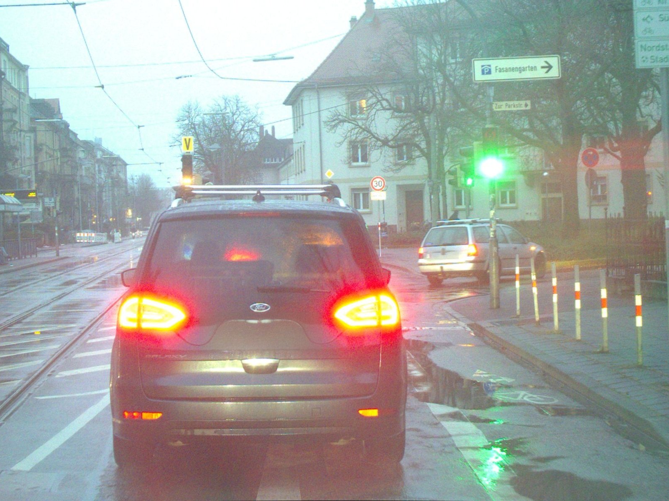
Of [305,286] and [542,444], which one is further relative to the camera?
[542,444]

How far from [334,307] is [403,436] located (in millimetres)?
835

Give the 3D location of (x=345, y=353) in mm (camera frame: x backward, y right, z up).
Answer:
(-8077, 60, -576)

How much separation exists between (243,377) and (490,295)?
20536 mm

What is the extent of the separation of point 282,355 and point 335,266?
59 centimetres

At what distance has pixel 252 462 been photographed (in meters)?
8.02

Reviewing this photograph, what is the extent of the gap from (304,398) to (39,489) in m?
1.62

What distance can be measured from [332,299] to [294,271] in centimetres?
27

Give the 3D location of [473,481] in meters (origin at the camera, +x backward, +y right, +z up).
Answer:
(-8.46, 0.82, -1.36)

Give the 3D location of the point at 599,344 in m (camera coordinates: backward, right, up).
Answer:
(-16.47, 3.05, -1.07)

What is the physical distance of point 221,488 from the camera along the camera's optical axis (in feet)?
26.7

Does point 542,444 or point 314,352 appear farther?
point 542,444

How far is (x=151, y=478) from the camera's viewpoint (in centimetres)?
802

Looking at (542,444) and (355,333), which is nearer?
(355,333)

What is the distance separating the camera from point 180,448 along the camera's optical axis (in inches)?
314

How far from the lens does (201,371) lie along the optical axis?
315 inches

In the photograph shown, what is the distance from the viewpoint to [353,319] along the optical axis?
26.7ft

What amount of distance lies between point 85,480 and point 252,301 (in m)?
1.50

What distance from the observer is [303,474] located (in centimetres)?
806

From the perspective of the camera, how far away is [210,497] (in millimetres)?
8058

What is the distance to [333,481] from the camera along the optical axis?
319 inches
